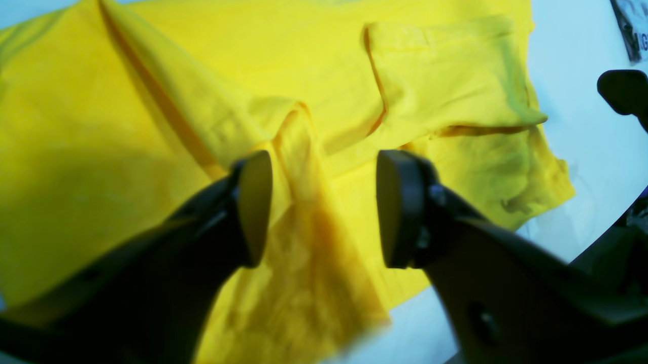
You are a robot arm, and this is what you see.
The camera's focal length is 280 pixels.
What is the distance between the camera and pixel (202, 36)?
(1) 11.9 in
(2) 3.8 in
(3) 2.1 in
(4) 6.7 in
4
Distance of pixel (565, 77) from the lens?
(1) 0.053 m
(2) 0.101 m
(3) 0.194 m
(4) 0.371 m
4
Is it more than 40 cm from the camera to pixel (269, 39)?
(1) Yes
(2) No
2
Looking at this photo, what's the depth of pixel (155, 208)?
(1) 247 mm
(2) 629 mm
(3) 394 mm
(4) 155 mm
4
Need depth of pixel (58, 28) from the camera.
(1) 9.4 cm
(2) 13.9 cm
2
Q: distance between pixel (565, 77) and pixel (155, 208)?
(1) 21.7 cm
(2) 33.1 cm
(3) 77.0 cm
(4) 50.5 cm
4
